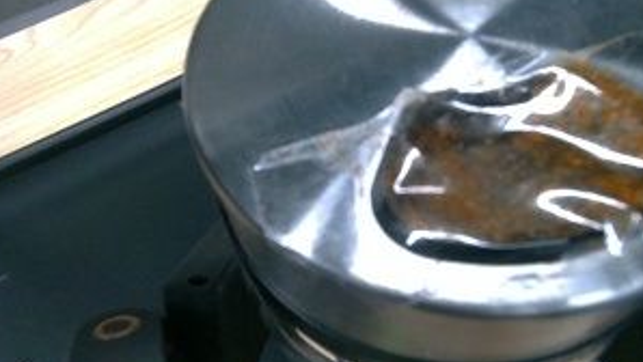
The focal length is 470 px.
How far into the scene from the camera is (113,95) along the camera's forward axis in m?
0.281

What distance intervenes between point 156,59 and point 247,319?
25.0 cm

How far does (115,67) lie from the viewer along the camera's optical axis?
0.295 metres

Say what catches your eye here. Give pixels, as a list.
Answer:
- brushed steel lid (301, 76)

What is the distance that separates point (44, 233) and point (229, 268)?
0.187 metres

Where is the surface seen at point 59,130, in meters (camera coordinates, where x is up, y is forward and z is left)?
(0.027, 0.270, 0.142)

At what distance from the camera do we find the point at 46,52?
310 mm

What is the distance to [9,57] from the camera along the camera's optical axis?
1.023 ft

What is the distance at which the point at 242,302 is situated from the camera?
0.267 feet

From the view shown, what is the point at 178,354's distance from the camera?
0.074 meters

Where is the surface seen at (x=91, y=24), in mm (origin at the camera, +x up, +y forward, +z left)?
(101, 323, 148)

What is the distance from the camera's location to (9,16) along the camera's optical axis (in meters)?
1.456

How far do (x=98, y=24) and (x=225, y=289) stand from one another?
302mm

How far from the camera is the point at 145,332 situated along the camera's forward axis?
0.069 m
